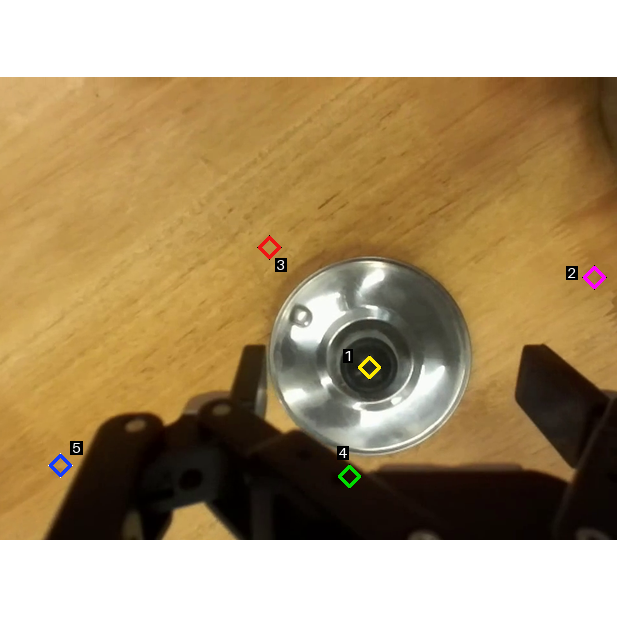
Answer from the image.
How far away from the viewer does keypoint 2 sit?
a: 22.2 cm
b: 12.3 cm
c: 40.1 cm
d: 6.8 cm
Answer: a
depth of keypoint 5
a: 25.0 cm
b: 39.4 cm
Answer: a
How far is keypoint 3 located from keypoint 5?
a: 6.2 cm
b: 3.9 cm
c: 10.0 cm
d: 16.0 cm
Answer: d
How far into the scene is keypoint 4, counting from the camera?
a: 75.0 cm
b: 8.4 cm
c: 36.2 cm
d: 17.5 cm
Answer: b
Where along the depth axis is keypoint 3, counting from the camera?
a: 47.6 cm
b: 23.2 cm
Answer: b
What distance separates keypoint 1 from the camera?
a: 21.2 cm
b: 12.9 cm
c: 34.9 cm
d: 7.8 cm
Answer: a
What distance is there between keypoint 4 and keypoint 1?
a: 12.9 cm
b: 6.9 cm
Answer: a
